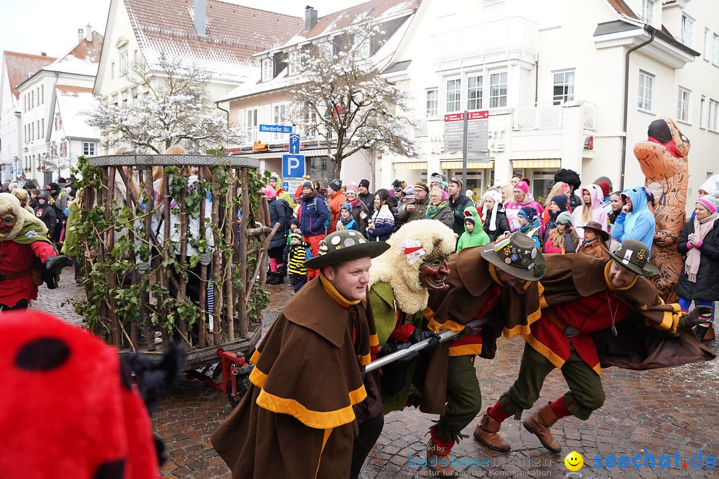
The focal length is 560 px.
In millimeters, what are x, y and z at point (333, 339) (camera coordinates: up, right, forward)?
(-494, -130, 2756)

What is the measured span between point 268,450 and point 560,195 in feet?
24.4

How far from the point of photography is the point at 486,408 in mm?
5066

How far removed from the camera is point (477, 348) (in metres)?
4.00

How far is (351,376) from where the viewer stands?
291 centimetres

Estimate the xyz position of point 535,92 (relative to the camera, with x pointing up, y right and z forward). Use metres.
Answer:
(5.51, 6.61, 21.00)

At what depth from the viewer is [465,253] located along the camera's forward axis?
13.3 feet

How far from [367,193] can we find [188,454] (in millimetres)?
8278

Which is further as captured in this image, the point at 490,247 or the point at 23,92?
the point at 23,92

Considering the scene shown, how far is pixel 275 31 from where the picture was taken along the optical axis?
44969mm

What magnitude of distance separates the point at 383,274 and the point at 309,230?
679 cm

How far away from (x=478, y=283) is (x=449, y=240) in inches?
15.9

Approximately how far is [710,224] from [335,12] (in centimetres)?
3251

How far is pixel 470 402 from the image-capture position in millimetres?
3855

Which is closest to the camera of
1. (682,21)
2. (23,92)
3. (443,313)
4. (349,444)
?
(349,444)

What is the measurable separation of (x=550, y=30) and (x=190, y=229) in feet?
63.7

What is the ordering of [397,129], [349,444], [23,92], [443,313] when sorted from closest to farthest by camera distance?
[349,444] < [443,313] < [397,129] < [23,92]

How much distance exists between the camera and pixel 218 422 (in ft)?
15.4

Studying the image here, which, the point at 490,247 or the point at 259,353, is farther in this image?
the point at 490,247

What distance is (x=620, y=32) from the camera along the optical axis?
1872 centimetres

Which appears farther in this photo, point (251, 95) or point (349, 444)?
point (251, 95)

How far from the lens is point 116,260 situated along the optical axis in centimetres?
458

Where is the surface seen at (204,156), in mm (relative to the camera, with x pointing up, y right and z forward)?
(690, -1284, 4621)
